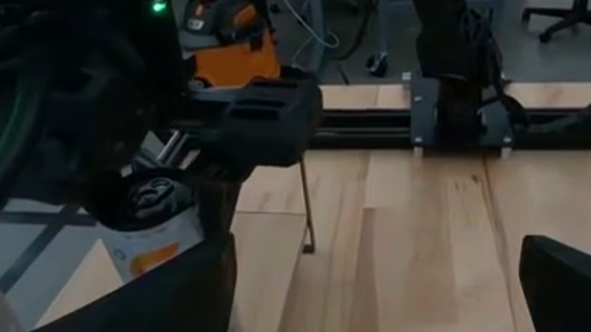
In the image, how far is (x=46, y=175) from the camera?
18.3 cm

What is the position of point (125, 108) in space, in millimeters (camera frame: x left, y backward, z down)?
(66, -204, -23)

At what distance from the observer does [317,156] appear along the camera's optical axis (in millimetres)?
643

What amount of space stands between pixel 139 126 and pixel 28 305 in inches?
61.83

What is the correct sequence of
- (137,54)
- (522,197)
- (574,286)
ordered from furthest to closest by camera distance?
(522,197), (137,54), (574,286)

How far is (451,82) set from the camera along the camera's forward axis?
578 mm

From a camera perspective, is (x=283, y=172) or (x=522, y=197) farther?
(x=283, y=172)

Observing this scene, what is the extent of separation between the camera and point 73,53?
196mm

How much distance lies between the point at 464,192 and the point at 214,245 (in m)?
0.493

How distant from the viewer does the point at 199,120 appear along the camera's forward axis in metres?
0.234

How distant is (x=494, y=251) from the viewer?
1.537 ft

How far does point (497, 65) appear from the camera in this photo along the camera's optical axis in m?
0.563

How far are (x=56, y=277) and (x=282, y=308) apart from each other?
145.3 cm

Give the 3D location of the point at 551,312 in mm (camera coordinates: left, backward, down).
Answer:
(-49, -90, 28)

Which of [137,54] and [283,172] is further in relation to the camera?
[283,172]

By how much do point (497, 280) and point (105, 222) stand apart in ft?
1.127

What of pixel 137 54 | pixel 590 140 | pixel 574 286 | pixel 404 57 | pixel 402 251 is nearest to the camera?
pixel 574 286

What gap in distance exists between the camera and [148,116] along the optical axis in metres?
0.223

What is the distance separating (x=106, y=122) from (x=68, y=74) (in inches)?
0.84

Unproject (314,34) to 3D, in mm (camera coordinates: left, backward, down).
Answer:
(-127, -3143, -823)

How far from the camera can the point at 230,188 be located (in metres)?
0.244

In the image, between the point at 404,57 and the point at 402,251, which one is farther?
the point at 404,57

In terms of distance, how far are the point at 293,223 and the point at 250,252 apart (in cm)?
5.1
